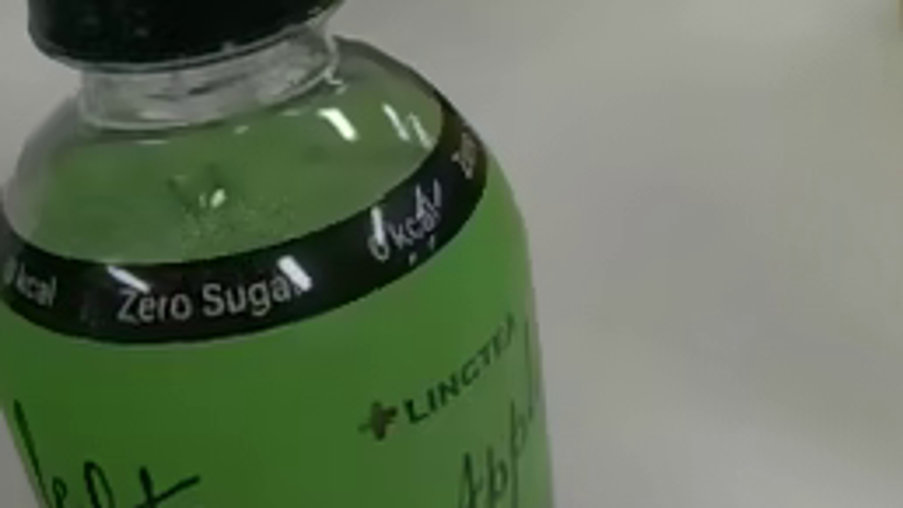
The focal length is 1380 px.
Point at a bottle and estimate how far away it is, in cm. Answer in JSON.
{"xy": [267, 359], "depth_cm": 13.3}
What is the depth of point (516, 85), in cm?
51.8
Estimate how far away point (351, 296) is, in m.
0.135
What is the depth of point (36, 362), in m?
0.138
